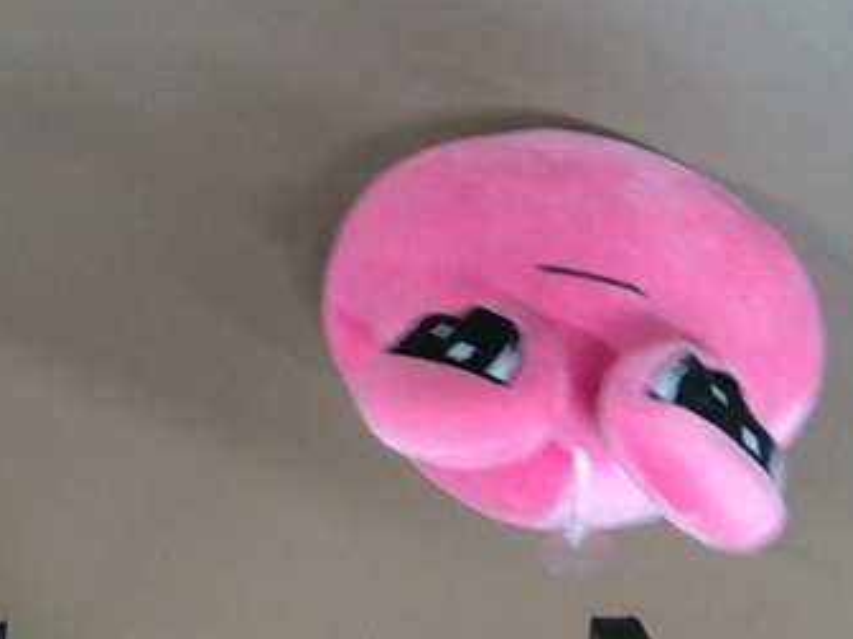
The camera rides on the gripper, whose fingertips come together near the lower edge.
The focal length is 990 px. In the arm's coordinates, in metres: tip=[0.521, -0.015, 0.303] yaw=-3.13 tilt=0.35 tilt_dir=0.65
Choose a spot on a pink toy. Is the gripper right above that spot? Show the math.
Pink toy: pixel (571, 327)
Going straight down, the gripper lands at: (450, 347)
Gap right in the picture ≈ 0.032 m
Gap up in the picture ≈ -0.004 m
Picture right, in the arm's axes = (cos(yaw), sin(yaw)) = (cos(-3.13), sin(-3.13)) = (-1.000, -0.012)
Picture up, in the arm's axes = (-sin(yaw), cos(yaw)) = (0.012, -1.000)
Move = gap right × picture right + gap up × picture up = 0.032 × (-1.000, -0.012) + (-0.004) × (0.012, -1.000) = (-0.032, 0.004) m
Goal = tip + move = (0.521, -0.015) + (-0.032, 0.004) = (0.489, -0.011) m
Length of the move = √((-0.032)² + 0.004²) = 0.032 m
Lined up (within 0.02 m)? 0.032 ≥ 0.02, so no
